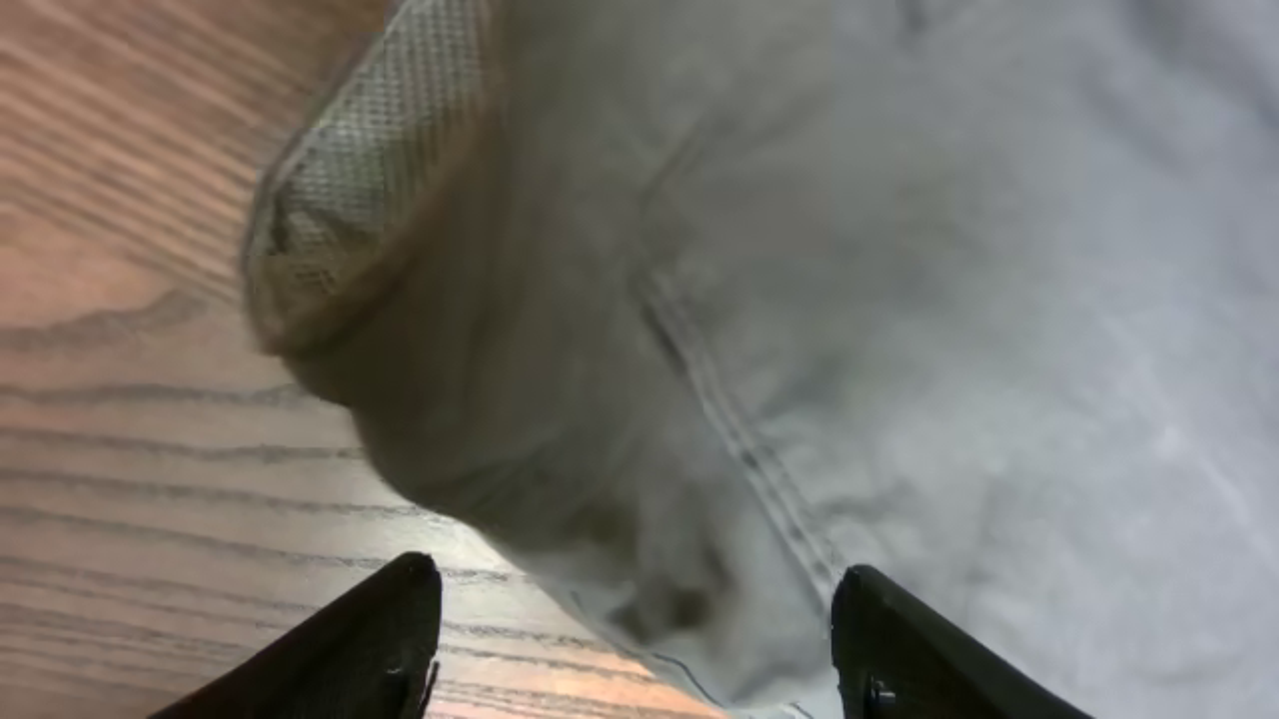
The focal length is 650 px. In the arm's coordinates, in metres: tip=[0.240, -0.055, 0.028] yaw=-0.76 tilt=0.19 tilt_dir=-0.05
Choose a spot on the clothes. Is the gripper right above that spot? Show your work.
Clothes: at (660, 400)
Going straight down, the gripper lands at: (616, 495)
Offset right in the image ≈ 0.008 m
Offset up in the image ≈ 0.019 m
Image right, in the arm's axes = (cos(yaw), sin(yaw)) = (cos(-0.76), sin(-0.76)) = (0.725, -0.689)
Image up, in the arm's axes = (-sin(yaw), cos(yaw)) = (0.689, 0.725)
Move = offset right × image right + offset up × image up = 0.008 × (0.725, -0.689) + 0.019 × (0.689, 0.725) = (0.019, 0.008) m
Target = tip + move = (0.240, -0.055) + (0.019, 0.008) = (0.259, -0.047) m
Length of the move = √(0.019² + 0.008²) = 0.021 m
Lined up (within 0.02 m)? 0.021 ≥ 0.02, so no
